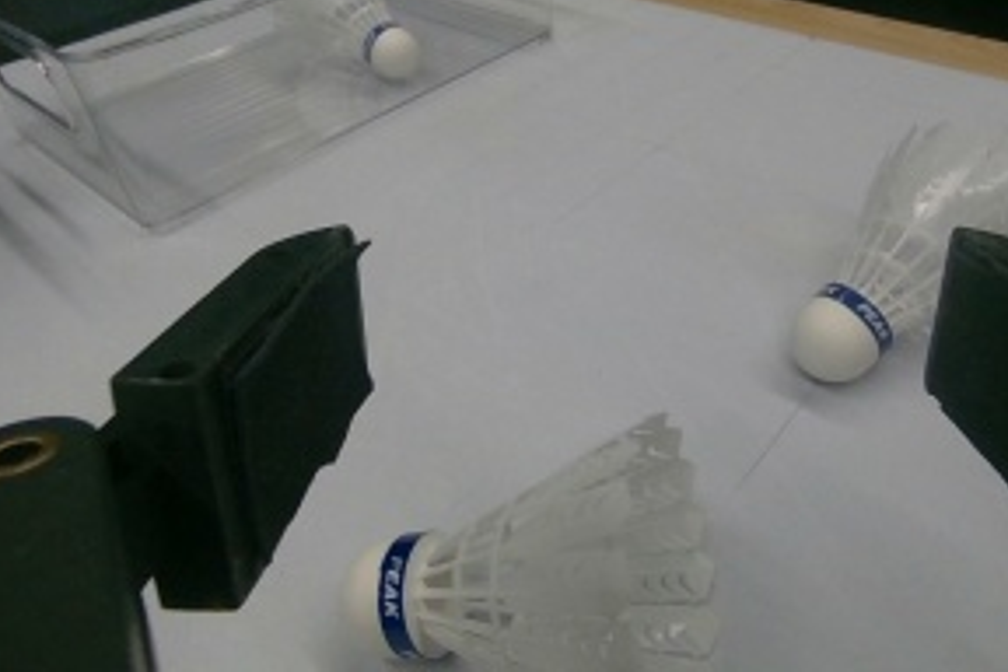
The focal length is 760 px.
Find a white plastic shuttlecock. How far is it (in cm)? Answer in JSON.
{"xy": [565, 589], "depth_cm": 12.6}
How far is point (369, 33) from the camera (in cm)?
34.6
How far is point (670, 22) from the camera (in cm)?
45.7
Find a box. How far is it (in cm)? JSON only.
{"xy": [173, 43], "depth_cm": 28.1}
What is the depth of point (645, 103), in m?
0.37
